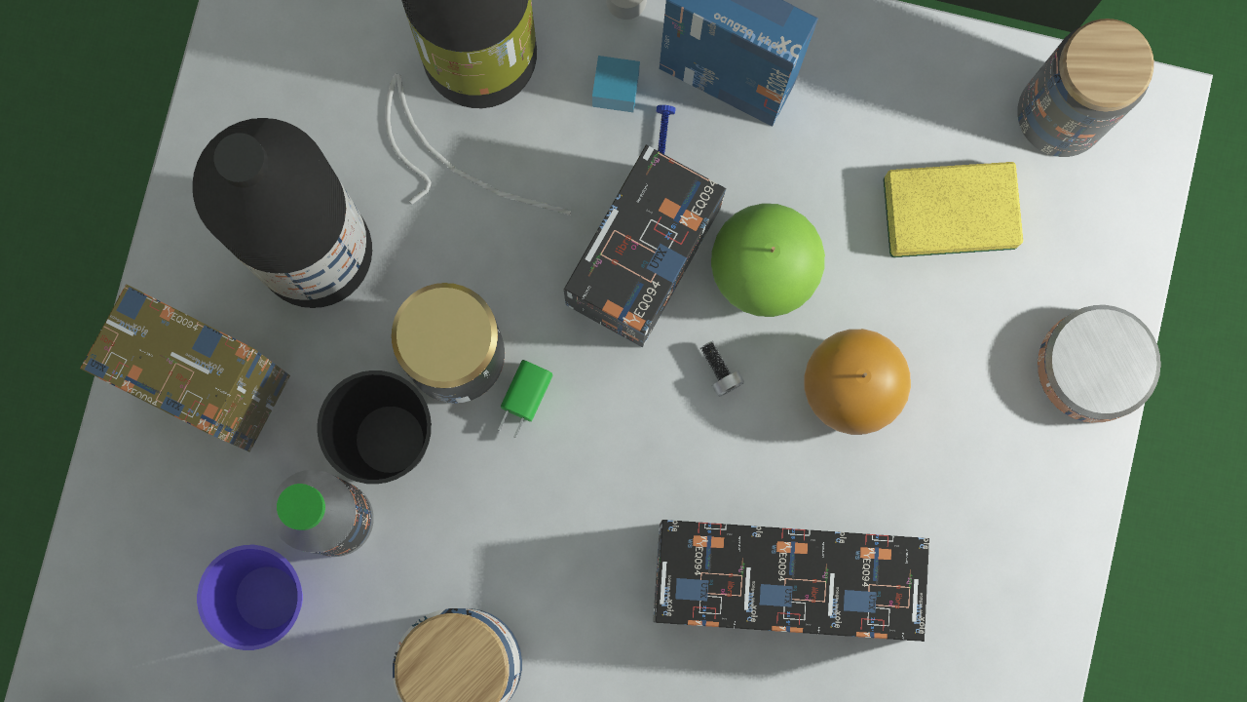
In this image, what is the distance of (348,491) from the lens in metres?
1.35

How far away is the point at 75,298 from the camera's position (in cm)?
222.1

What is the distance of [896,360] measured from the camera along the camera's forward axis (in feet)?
4.70

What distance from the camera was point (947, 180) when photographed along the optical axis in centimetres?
148.8

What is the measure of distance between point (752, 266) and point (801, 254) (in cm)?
3.6

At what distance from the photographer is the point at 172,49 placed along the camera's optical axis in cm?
225.9

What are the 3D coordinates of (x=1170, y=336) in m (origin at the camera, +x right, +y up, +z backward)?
(0.611, 0.016, -2.227)

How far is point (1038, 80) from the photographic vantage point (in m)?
1.45

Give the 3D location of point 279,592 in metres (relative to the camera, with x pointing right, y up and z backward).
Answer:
(-0.253, -0.177, -1.465)

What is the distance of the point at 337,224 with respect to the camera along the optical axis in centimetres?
132.5

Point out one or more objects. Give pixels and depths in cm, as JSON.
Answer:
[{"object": "charger", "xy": [525, 392], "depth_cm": 146.5}, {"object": "cup", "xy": [374, 427], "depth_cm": 148.1}]

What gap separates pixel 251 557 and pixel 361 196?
0.28 meters

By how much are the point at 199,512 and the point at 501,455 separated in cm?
22.7

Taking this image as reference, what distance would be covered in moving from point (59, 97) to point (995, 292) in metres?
1.21

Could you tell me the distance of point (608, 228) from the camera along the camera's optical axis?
1428 mm

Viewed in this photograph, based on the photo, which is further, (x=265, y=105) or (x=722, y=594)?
(x=265, y=105)

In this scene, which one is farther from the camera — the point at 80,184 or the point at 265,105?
the point at 80,184

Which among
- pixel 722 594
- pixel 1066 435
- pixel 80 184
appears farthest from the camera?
pixel 80 184
